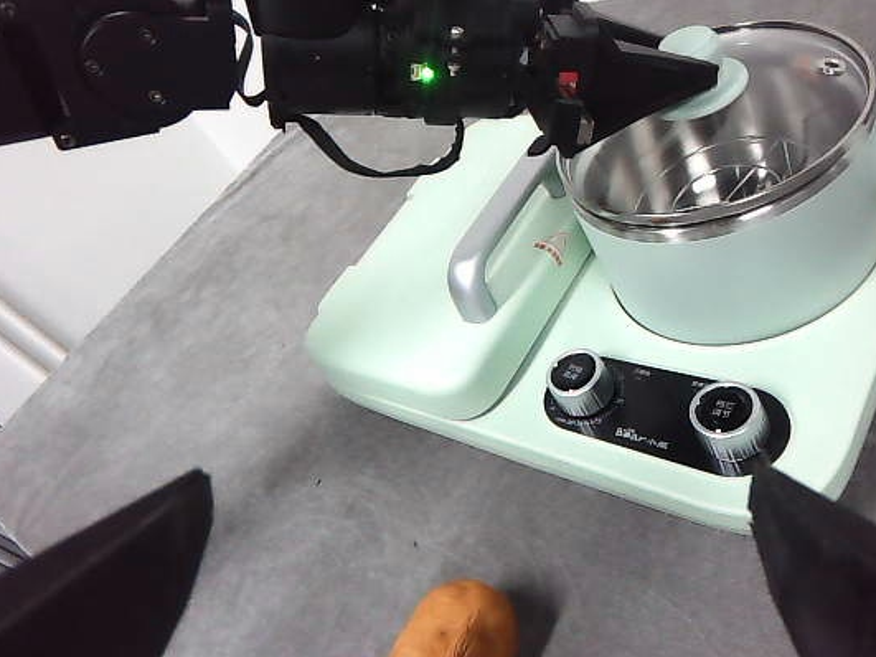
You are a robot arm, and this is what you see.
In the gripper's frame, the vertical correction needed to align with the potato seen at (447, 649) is 8.3 inches down.
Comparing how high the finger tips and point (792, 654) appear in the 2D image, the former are higher.
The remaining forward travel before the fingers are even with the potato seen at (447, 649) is 6.9 inches.
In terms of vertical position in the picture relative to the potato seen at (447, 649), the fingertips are further up.
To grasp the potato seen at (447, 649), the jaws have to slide left.
